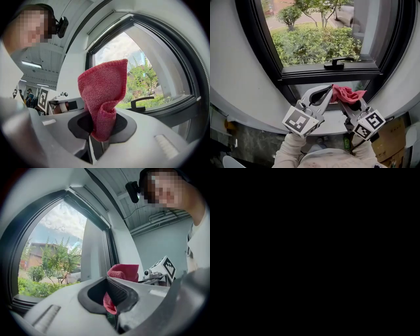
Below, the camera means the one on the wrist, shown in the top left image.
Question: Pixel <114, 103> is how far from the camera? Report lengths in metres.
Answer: Around 0.067 metres.

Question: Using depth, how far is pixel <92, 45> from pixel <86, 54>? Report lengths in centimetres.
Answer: Around 15.9 centimetres.

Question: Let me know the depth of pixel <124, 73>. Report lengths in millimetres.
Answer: Around 75 millimetres.

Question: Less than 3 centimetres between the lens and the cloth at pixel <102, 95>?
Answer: Nope.

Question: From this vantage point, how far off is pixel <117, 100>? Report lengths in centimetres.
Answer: Around 7.0 centimetres.

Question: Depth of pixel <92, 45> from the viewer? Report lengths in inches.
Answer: Around 22.4 inches.

